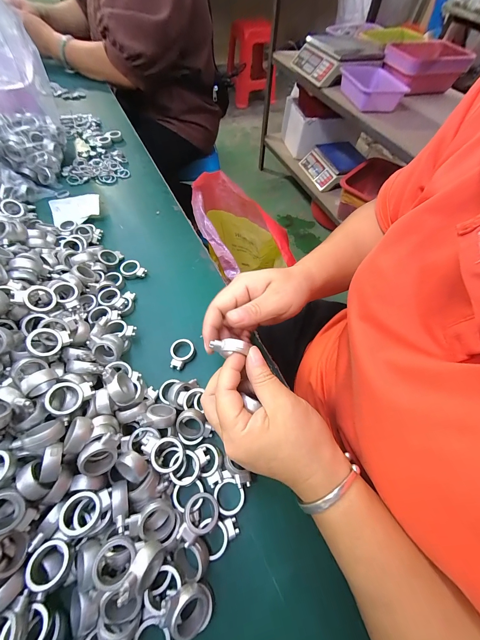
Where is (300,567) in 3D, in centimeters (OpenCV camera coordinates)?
(4.9, 19.9, 20.3)

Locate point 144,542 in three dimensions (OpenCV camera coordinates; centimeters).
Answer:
(-6.7, 15.7, 17.8)

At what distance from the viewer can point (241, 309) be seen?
0.216 m

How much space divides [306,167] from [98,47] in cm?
106.1

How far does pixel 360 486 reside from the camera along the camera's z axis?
167 millimetres

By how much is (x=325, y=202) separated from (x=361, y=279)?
1274 millimetres

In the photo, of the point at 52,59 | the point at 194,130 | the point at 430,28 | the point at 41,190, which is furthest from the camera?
the point at 430,28

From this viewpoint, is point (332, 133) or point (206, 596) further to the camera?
point (332, 133)

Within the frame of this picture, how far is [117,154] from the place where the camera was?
0.479 metres

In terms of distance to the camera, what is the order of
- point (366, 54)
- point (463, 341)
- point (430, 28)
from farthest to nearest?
point (430, 28), point (366, 54), point (463, 341)

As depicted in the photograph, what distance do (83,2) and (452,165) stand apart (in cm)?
119.2

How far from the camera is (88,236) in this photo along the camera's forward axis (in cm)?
36.3

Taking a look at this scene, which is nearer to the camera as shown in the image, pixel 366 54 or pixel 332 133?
pixel 366 54

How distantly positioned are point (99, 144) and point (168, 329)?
447 millimetres

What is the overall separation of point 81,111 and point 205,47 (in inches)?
16.16

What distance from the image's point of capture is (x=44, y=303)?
0.270m

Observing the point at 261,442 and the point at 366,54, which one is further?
the point at 366,54

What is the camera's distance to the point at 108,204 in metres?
0.418

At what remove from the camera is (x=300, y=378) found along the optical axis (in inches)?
14.38

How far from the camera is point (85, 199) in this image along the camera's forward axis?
0.397 m

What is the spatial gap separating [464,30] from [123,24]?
191.3 cm

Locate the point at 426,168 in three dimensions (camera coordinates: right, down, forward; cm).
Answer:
(15.8, -12.8, 21.3)

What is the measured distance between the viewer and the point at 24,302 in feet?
0.785
